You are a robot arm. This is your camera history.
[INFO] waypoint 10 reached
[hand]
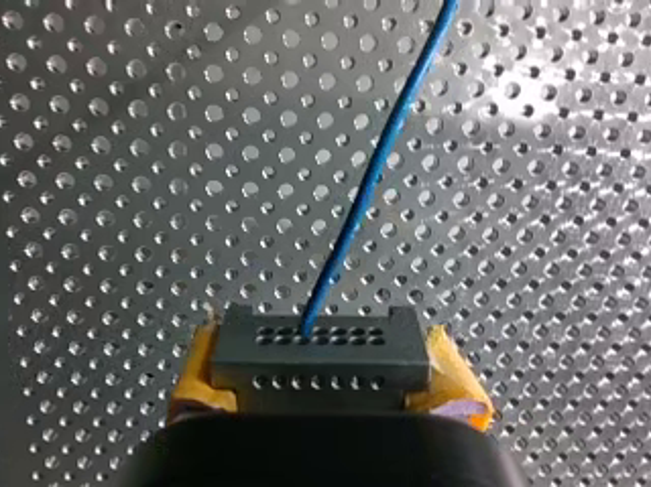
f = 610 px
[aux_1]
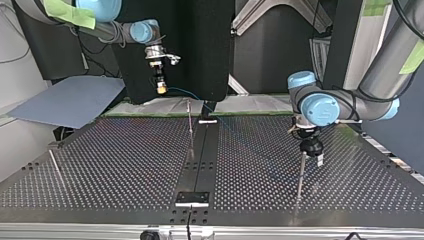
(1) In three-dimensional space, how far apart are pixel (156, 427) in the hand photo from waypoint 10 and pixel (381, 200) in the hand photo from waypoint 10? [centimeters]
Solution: Measured in 3D, the distance from pixel (156, 427) in the hand photo from waypoint 10 to pixel (381, 200) in the hand photo from waypoint 10 is 20.0 cm.
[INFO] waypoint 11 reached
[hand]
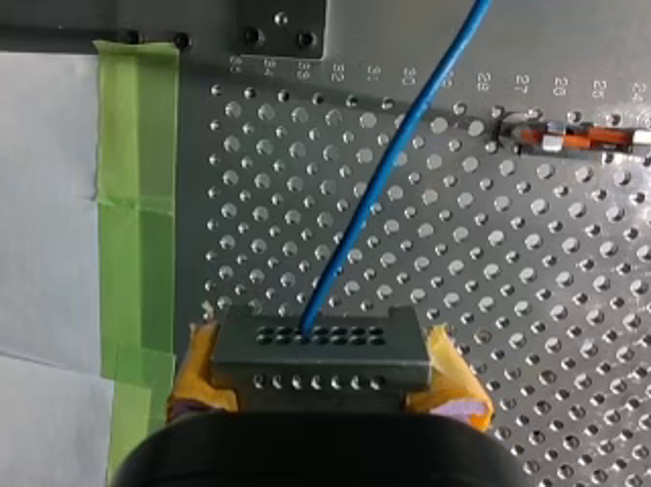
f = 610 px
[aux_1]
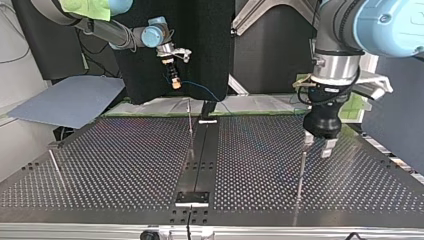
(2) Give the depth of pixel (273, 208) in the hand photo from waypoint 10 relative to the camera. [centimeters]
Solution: Seen from the camera, pixel (273, 208) in the hand photo from waypoint 10 lies at a depth of 34.7 cm.
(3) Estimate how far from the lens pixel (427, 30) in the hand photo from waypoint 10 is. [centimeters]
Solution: The z-distance from the camera to pixel (427, 30) in the hand photo from waypoint 10 is 32.6 cm.
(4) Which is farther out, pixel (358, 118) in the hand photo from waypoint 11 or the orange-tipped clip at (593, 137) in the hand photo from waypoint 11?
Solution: Between pixel (358, 118) in the hand photo from waypoint 11 and the orange-tipped clip at (593, 137) in the hand photo from waypoint 11, the more distant from the lens is pixel (358, 118) in the hand photo from waypoint 11.
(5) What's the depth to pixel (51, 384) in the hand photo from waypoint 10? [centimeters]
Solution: The camera sees pixel (51, 384) in the hand photo from waypoint 10 at a depth of 36.6 cm.
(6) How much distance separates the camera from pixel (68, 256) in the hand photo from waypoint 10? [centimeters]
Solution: The distance from the camera to pixel (68, 256) in the hand photo from waypoint 10 is 34.5 cm.
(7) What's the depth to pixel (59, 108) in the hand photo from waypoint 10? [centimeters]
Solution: The distance from the camera to pixel (59, 108) in the hand photo from waypoint 10 is 32.2 cm.
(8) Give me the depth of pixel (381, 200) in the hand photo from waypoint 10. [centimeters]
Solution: The distance between the lens and pixel (381, 200) in the hand photo from waypoint 10 is 35.0 cm.
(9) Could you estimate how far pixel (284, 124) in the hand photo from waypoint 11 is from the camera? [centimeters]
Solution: Looking through the camera, pixel (284, 124) in the hand photo from waypoint 11 is about 35.9 cm away.
